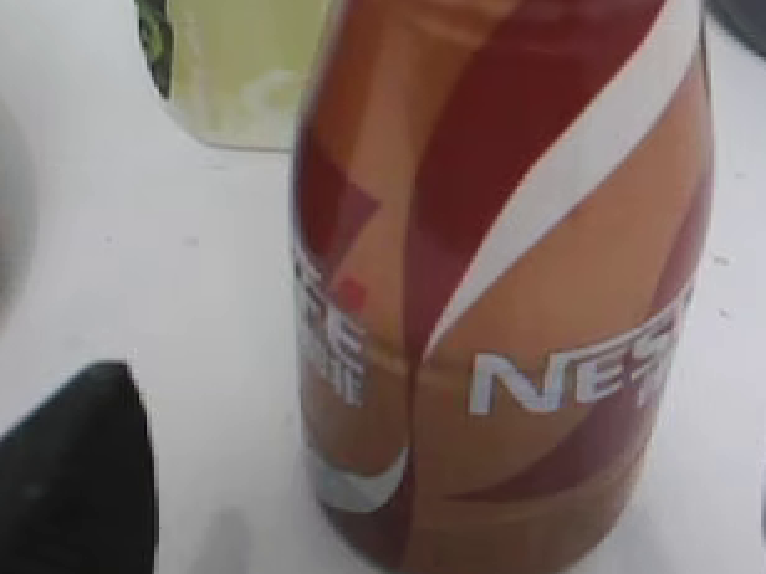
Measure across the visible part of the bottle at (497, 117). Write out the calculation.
True size ≈ 4.9 cm
Edges: (306, 106), (708, 131)
Apparent size = √((708 - 306)² + (131 - 106)²) = 403 px
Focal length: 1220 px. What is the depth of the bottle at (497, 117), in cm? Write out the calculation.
Distance from the camera = focal length · true size / apparent size = 1220 · 4.9 / 403 = 14.8 cm
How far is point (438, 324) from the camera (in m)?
0.144
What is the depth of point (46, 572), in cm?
9.1
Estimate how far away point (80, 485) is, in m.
0.099
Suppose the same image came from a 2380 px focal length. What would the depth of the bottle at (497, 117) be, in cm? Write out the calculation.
Distance from the camera = focal length · true size / apparent size = 2380 · 4.9 / 403 = 28.9 cm
